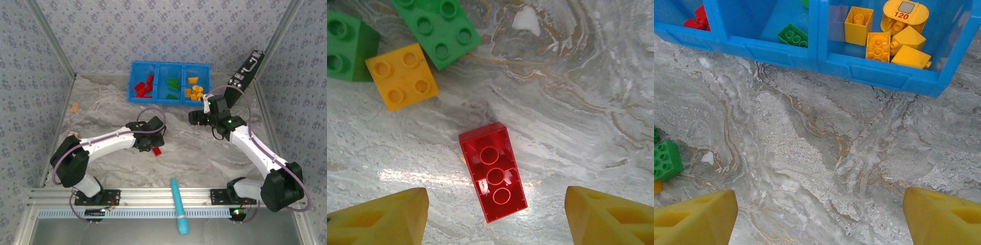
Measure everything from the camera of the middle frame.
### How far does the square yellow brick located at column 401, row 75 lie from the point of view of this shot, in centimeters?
11.4cm or so.

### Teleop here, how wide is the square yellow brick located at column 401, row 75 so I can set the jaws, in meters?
Close to 0.031m.

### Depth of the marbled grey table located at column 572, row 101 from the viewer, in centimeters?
16.2cm, roughly.

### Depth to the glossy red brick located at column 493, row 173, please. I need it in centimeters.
It's 14.0cm away.

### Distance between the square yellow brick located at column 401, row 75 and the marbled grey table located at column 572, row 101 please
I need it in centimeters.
That's roughly 12.7cm.

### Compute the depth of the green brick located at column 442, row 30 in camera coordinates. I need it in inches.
Approximately 4.5in.

